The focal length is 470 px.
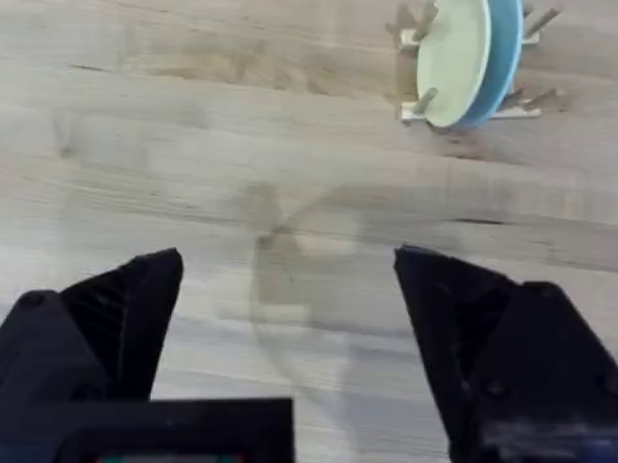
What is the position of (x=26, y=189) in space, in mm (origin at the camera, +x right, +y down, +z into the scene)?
(-276, -41, 445)

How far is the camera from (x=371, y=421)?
1.512 feet

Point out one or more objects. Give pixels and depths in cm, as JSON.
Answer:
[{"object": "light blue plate", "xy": [504, 52], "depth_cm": 34.6}, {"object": "small light-wood peg dish rack", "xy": [426, 102], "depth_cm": 40.8}]

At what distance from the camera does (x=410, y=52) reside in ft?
1.488

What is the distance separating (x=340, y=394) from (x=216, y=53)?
13.80 inches

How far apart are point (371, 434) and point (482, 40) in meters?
0.360

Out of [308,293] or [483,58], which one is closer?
[483,58]

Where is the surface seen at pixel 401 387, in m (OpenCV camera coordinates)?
(0.088, 0.151, 0.461)

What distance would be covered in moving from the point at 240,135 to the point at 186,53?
9.5cm

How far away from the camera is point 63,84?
1.456 ft

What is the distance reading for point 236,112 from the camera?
0.450 m

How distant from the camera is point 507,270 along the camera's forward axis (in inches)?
18.19

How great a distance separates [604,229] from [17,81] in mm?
583

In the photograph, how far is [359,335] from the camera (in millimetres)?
458

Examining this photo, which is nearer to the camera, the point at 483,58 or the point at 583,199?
the point at 483,58

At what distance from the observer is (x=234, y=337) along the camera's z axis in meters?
0.455

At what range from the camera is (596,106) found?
1.511 feet
